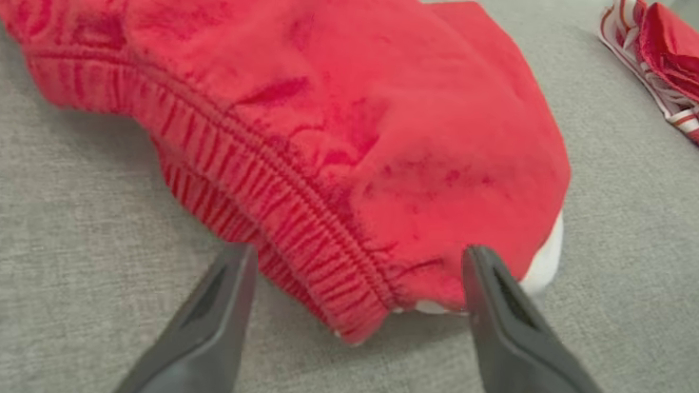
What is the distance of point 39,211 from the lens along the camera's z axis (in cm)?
13.4

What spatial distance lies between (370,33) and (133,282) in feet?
0.32

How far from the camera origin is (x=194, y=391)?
0.07 m

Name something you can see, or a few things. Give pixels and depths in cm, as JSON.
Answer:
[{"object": "elastic waistband", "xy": [257, 177], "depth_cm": 12.1}]

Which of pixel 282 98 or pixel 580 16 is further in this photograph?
pixel 580 16

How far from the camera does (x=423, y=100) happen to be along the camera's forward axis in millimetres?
140

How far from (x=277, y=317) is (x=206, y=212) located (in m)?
0.04

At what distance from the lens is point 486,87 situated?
0.16m

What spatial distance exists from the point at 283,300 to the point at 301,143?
1.97 inches

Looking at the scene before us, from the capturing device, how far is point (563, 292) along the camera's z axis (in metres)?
0.20

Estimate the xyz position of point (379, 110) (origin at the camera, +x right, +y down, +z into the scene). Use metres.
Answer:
(0.008, -0.022, 0.135)

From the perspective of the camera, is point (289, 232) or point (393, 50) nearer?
point (289, 232)

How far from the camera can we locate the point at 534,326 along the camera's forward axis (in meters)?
0.09

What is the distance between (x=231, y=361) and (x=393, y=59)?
0.339ft

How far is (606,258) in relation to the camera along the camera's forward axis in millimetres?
221

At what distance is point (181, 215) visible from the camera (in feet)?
0.49

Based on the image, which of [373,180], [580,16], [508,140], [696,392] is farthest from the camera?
[580,16]

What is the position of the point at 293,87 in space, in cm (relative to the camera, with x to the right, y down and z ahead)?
(-1.4, -2.7, 12.9)
